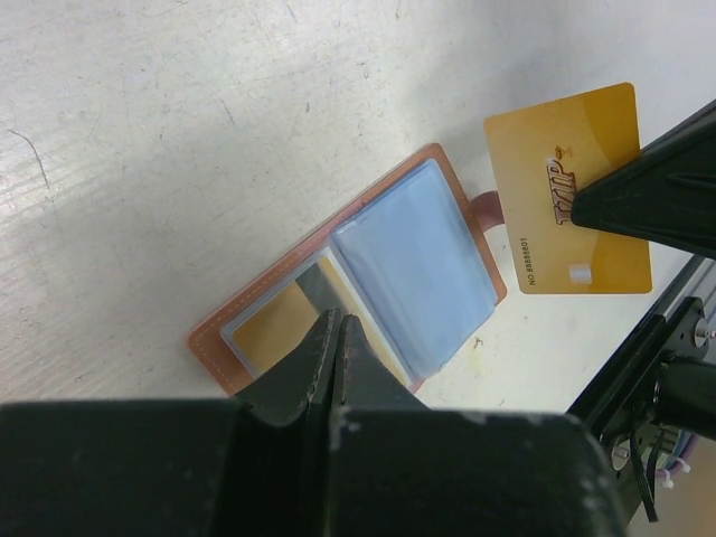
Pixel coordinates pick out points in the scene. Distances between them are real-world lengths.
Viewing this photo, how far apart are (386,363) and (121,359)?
0.384 feet

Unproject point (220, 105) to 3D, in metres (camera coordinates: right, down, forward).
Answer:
(-0.053, -0.066, 0.173)

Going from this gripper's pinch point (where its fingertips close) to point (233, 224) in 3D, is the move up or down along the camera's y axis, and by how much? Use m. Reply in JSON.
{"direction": "up", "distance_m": 0.037}

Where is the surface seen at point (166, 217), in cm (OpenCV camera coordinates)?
(-7.2, -2.1, 16.6)

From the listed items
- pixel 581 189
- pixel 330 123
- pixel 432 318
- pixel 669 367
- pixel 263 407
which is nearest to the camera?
pixel 263 407

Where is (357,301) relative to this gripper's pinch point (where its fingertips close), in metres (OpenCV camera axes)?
(0.006, -0.004, 0.058)

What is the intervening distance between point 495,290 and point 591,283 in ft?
0.251

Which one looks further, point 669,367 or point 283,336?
point 669,367

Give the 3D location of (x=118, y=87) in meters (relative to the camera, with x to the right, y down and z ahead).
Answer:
(-0.084, -0.066, 0.154)

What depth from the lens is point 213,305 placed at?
17.8 cm

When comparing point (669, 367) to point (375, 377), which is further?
point (669, 367)

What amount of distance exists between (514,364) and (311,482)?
0.250 m

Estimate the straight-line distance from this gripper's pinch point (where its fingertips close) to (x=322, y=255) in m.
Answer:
0.055

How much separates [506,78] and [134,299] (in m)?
0.233

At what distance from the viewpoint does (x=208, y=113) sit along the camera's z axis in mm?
171

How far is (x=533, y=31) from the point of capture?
26.8cm

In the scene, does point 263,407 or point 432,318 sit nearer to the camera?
point 263,407

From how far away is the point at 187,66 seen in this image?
16.5 cm

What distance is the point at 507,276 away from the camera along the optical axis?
273mm

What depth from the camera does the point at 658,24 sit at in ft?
1.138

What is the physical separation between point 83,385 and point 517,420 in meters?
0.167

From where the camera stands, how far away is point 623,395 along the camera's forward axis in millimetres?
354

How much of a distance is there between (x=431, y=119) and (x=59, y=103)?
165mm

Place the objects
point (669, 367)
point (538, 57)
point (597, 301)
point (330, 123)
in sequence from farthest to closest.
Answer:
point (669, 367) → point (597, 301) → point (538, 57) → point (330, 123)

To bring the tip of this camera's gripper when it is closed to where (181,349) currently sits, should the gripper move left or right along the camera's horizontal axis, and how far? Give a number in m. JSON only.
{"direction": "left", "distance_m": 0.063}

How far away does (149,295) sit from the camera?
165 millimetres

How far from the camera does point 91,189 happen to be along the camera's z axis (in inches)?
5.99
